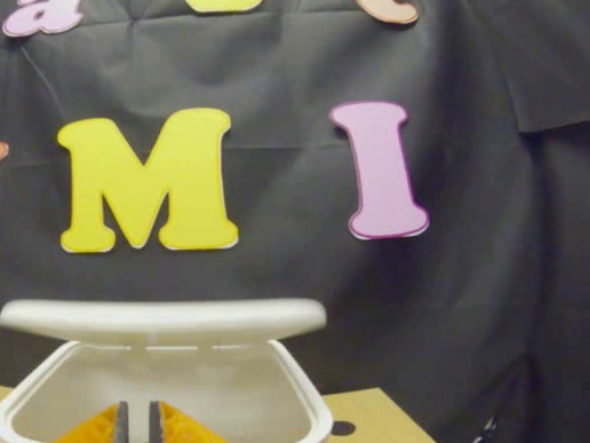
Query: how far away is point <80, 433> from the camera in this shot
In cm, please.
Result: 9.3
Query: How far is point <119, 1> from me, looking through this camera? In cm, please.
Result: 66.9
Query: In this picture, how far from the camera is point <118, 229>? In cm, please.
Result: 61.6
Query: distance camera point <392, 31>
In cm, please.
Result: 74.0
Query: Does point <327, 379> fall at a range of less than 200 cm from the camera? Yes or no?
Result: yes
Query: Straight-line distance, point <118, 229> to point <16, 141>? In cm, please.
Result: 32.8
